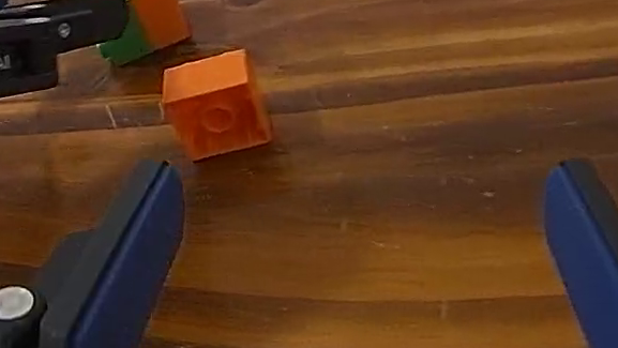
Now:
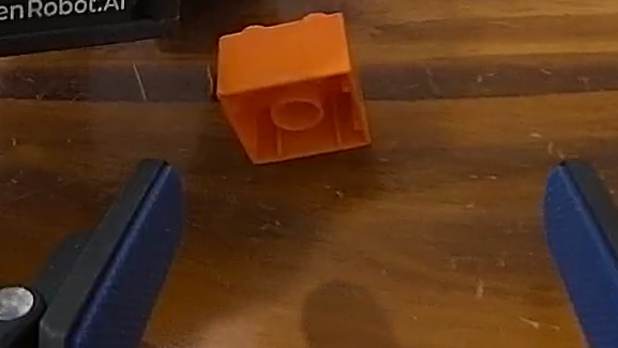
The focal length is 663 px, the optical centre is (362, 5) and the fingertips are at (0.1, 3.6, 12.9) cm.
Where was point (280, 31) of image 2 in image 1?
[204, 63]
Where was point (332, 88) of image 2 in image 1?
[238, 97]
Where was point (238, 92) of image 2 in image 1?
[174, 102]
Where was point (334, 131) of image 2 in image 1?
[245, 131]
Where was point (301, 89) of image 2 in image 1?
[217, 98]
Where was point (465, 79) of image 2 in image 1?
[338, 96]
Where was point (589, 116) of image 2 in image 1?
[427, 112]
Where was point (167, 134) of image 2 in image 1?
[135, 154]
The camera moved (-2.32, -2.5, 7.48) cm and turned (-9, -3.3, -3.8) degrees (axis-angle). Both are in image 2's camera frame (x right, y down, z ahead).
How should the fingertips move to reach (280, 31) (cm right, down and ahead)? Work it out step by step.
In image 1: (204, 63)
Lens distortion: small
Without the rotation = (204, 63) rotated by (9, 3.3, 3.8) degrees = (244, -51)
Parallax in y = -51 - 31 = -82 px
Pixels from centre = -51 - 5 = -56 px
Depth = (focal length * move down - pixels from centre * move ahead) / parallax = (663 * (-2.5) - (-56) * 7.48) / (-82) = (-1657.5 - (-418.88)) / (-82) = -1238.62 / (-82) = 15.1 cm
Right of the camera = (x - centre x) * depth / focal length = (280 - 362) * 15.1 / 663 = -1.9 cm
Down from the camera = (y - centre y) * depth / focal length = (31 - 5) * 15.1 / 663 = 0.6 cm
Offset = (right, down, depth) - fingertips = (-1.9, 0.6, 15.1) - (0.1, 3.6, 12.9) = (-2.0, -3.0, 2.2) cm
Between the fingers? no
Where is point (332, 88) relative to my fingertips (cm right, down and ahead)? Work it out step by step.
In image 1: (238, 97)
Lens distortion: small
Without the rotation = (238, 97) rotated by (9, 3.3, 3.8) degrees = (276, -15)
Parallax in y = -15 - 88 = -103 px
Pixels from centre = -15 - 5 = -20 px
Depth = (focal length * move down - pixels from centre * move ahead) / parallax = (663 * (-2.5) - (-20) * 7.48) / (-103) = (-1657.5 - (-149.6)) / (-103) = -1507.9 / (-103) = 14.6 cm
Right of the camera = (x - centre x) * depth / focal length = (332 - 362) * 14.6 / 663 = -0.7 cm
Down from the camera = (y - centre y) * depth / focal length = (88 - 5) * 14.6 / 663 = 1.8 cm
Offset = (right, down, depth) - fingertips = (-0.7, 1.8, 14.6) - (0.1, 3.6, 12.9) = (-0.8, -1.8, 1.7) cm
Between the fingers? no
